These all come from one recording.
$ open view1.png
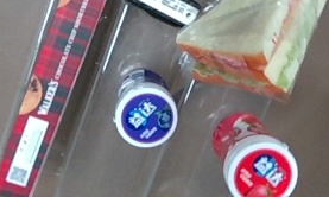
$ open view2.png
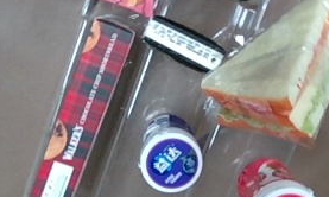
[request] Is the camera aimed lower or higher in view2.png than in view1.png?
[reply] Higher
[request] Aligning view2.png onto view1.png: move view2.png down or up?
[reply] Up
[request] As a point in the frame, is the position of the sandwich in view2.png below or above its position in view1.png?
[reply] Below
